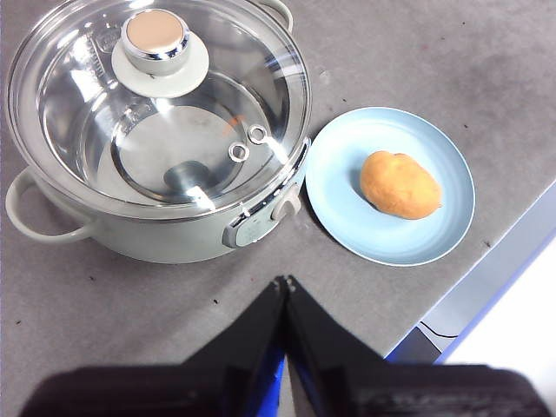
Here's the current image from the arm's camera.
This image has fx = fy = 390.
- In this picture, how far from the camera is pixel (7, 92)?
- Pixel (7, 92) sits about 12.1 inches away.
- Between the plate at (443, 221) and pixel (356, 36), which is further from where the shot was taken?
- Probably pixel (356, 36).
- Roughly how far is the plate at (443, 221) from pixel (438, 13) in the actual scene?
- My estimate is 13.3 inches.
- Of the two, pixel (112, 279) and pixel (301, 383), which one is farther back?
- It's pixel (112, 279).
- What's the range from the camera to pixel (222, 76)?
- That's 15.9 inches.
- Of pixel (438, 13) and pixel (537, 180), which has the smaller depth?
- Closer: pixel (537, 180)
